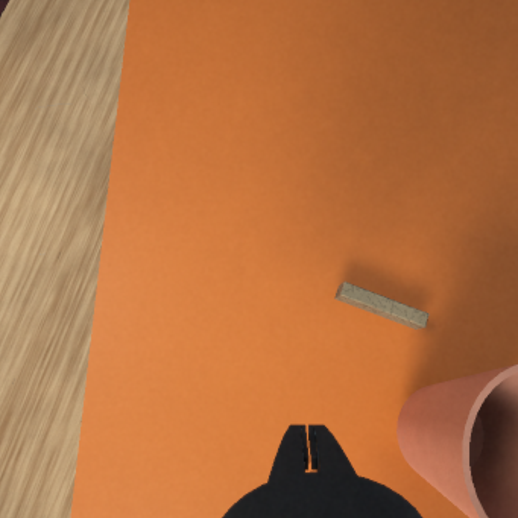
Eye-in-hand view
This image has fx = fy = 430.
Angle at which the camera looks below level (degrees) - 74°
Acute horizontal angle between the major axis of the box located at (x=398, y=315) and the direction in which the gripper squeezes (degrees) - 19°
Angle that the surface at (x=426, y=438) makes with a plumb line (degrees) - 8°
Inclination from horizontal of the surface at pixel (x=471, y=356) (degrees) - 0°
